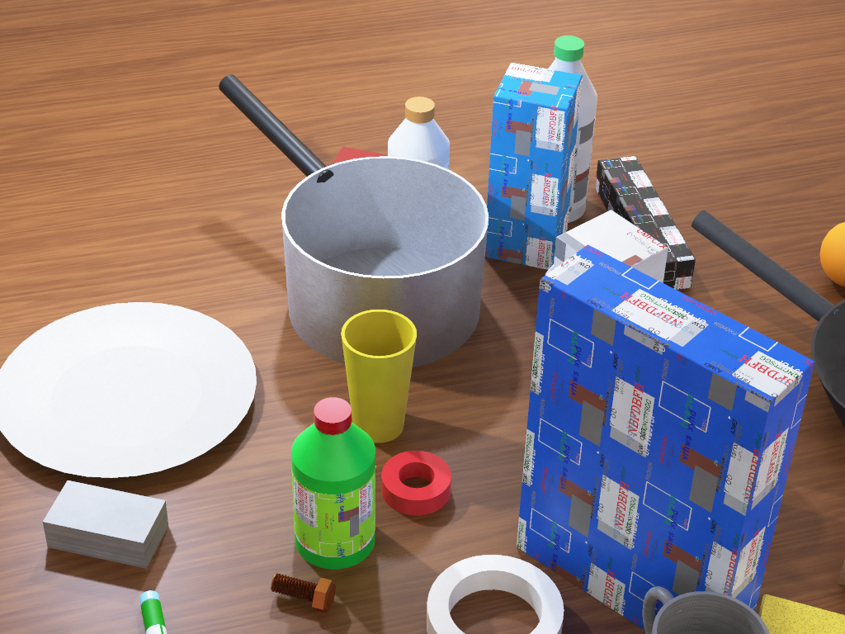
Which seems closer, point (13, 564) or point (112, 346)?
point (13, 564)

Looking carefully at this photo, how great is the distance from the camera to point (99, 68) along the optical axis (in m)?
1.946

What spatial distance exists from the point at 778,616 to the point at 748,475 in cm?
19.1

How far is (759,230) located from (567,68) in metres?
0.288

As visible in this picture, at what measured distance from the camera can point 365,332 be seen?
1.430 metres

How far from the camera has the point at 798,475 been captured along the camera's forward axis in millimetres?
1431

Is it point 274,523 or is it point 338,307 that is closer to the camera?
point 274,523

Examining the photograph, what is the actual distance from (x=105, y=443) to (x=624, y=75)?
33.80 inches

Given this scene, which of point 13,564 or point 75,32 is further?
point 75,32

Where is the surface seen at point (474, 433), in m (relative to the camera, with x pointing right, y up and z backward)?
(0.048, -0.108, -1.463)

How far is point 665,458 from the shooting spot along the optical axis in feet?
3.841

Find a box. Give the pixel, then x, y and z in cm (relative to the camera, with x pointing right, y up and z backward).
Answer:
(645, 212), at (23.6, 11.0, -167.3)

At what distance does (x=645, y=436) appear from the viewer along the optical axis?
1174mm

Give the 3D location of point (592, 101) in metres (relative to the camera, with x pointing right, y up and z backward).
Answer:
(0.177, 0.224, -1.640)

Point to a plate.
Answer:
(125, 390)

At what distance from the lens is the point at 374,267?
64.83 inches

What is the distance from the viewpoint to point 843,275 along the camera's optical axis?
1.611 m

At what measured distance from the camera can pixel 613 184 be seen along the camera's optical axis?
171.2cm

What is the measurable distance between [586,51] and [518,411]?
67.9 cm
